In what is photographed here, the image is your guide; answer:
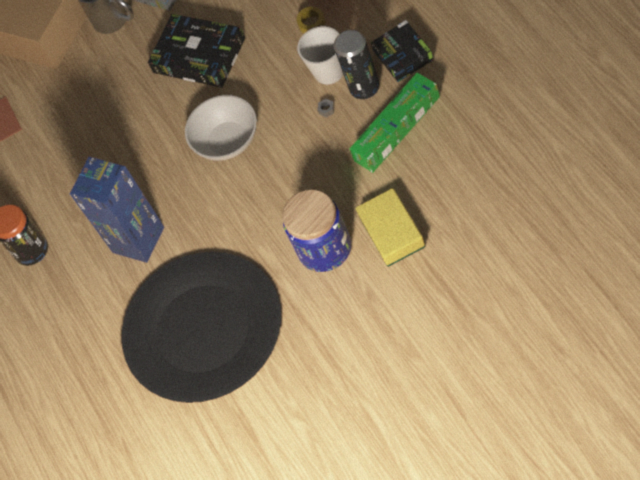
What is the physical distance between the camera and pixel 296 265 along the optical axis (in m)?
2.385

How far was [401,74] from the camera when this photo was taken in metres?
2.496

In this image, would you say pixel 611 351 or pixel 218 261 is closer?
pixel 611 351

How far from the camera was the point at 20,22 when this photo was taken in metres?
2.640

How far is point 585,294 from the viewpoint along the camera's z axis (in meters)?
2.253

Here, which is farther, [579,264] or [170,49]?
[170,49]

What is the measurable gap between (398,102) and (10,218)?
25.87 inches

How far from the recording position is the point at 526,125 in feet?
7.922

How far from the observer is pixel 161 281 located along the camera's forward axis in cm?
241.1

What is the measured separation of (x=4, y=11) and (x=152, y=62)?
29.5 centimetres

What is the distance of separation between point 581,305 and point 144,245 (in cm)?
70.7

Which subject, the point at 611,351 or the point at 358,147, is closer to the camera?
the point at 611,351

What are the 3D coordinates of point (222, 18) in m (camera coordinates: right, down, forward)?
(-0.173, -0.394, 2.655)

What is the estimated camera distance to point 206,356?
2.338 meters

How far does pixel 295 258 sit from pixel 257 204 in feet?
0.413

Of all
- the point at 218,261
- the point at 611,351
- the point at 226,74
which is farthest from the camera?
the point at 226,74

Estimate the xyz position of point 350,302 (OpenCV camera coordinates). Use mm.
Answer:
(48, 98, 2333)

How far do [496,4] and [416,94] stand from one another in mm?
240

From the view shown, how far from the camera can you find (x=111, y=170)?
2.302 metres

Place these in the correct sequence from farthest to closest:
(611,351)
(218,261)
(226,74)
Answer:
(226,74), (218,261), (611,351)

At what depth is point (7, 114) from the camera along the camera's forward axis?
2.655m

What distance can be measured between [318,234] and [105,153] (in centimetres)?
49.7

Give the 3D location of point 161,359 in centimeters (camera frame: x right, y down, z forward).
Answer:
(-25.0, 18.8, 235.1)
